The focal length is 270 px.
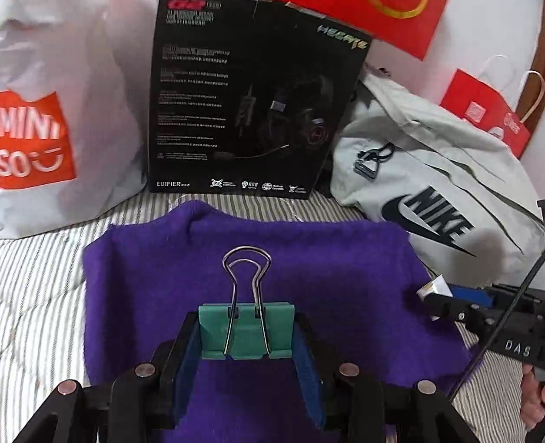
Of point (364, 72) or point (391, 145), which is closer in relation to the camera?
point (364, 72)

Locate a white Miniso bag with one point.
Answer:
(32, 114)

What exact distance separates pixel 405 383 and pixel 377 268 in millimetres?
137

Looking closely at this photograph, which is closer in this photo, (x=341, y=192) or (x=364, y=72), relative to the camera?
(x=364, y=72)

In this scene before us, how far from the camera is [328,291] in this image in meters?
0.254

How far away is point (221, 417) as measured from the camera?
145mm

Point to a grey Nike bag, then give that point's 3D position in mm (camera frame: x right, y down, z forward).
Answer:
(423, 193), at (189, -39, 293)

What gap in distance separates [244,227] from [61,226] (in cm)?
19.7

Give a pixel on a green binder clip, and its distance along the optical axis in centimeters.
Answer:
(246, 332), 10.5 centimeters

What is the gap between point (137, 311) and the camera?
0.604 feet

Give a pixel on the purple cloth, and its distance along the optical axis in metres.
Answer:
[337, 280], 0.267 metres

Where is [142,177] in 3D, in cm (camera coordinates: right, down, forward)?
(-15.0, -5.5, 28.4)

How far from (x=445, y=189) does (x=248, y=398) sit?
0.316m

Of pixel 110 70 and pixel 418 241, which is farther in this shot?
pixel 418 241

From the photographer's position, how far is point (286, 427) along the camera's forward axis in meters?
0.150

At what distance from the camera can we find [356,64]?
0.241 metres

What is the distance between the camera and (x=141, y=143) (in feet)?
0.851

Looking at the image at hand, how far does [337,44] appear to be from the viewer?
22.2 centimetres

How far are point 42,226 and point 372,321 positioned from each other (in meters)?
0.354

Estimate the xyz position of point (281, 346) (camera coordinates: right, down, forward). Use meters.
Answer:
(0.005, 0.054, 0.107)

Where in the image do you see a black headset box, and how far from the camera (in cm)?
(250,97), 24.8 cm

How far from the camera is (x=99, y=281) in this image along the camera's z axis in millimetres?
165
